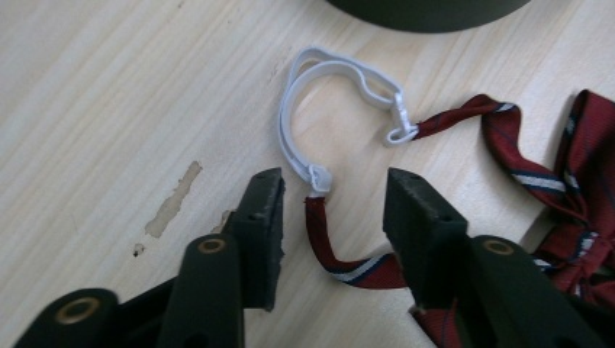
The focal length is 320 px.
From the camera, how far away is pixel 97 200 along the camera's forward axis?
143 mm

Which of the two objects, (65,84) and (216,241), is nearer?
(216,241)

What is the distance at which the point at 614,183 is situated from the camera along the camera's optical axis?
0.12 m

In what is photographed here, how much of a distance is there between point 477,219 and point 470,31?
8.5 cm

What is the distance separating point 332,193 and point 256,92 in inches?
2.29

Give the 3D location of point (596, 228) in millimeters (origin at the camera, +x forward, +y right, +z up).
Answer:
(117, 108, -20)

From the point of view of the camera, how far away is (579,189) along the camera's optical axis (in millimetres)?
126

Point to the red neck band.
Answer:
(324, 239)

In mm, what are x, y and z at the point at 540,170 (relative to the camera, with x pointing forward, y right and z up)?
(124, 92, 2)

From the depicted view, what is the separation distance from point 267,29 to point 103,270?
13.3 centimetres

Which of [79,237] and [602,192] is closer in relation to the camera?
[602,192]

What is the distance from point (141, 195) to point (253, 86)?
71 millimetres

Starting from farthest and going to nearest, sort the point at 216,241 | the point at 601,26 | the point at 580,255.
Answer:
1. the point at 601,26
2. the point at 580,255
3. the point at 216,241

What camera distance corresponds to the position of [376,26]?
0.14m

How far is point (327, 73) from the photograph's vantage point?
5.65 inches

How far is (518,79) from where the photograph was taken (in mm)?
140

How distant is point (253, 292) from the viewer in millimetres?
78

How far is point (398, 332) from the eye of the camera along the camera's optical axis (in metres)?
0.13
